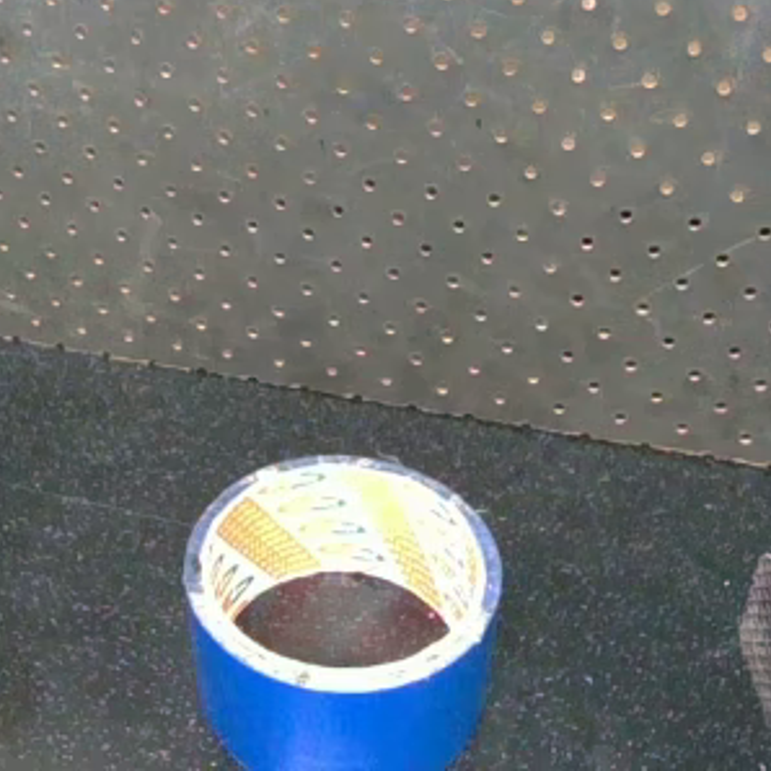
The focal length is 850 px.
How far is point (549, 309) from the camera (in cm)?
35.4
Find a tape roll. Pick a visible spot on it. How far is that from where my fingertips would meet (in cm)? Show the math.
Where the fingertips would meet: pixel (360, 573), depth ≈ 9.9 cm
Tape roll: pixel (353, 516), depth ≈ 27.9 cm
Ahead = object depth - fingertip depth = 27.9 - 9.9 = 18.0 cm
Right of the fingertips ≈ -0.2 cm
Down from the fingertips ≈ 3.6 cm
Distance = sqrt(ahead^2 + right^2 + down^2) = sqrt(18.0^2 + (-0.2)^2 + 3.6^2) = 18.4 cm
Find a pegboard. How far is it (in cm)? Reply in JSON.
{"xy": [692, 174], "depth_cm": 31.8}
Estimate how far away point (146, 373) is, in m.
0.411
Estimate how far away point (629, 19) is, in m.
0.303
